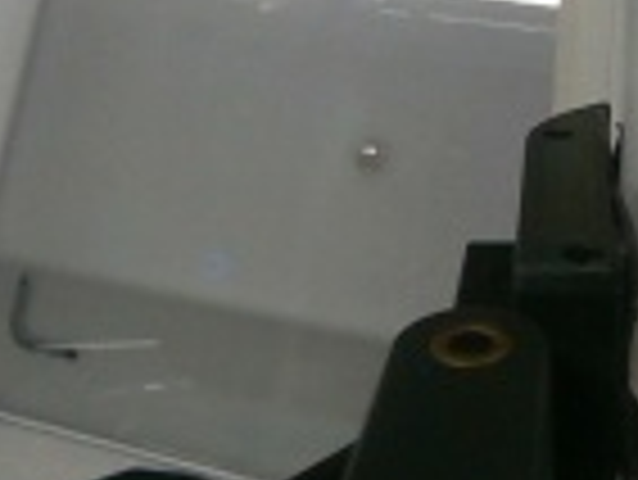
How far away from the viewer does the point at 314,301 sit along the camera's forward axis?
0.841 feet

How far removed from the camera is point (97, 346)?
284 millimetres

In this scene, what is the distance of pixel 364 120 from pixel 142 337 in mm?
82

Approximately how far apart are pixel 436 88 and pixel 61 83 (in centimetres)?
11.2

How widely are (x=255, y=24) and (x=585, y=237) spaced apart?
20.4 cm

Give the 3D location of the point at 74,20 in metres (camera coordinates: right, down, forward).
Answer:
(-0.067, -0.063, 0.297)

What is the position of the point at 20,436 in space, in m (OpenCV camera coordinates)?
(-0.075, 0.051, 0.291)

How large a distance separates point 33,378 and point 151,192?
0.06 m

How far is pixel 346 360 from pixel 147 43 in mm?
105

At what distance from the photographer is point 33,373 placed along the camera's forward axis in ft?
0.96

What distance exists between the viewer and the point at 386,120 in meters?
0.25

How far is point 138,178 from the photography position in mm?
283

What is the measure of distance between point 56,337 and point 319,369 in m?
0.08

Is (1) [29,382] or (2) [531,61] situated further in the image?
(1) [29,382]

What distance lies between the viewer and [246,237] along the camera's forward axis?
0.874ft

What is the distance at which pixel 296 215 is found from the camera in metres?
0.26

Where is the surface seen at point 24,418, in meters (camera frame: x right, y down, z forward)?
(-0.075, 0.046, 0.293)

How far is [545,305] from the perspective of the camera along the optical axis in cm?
7.6

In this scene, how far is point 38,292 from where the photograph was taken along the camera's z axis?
11.59 inches
